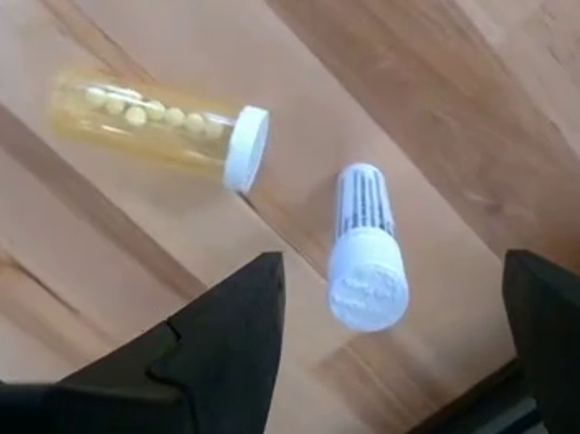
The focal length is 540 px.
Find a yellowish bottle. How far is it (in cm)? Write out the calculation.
Position in the image: (200, 136)
Endpoints: (55, 87), (261, 154)
Apparent size = √((261 - 55)² + (154 - 87)²) = 217 px
Real size ≈ 7.0 cm
Depth = focal length × real size / apparent size = 540 × 7.0 / 217 = 17.4 cm
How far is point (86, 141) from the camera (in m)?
0.179
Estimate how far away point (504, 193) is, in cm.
18.7
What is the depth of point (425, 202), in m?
0.188
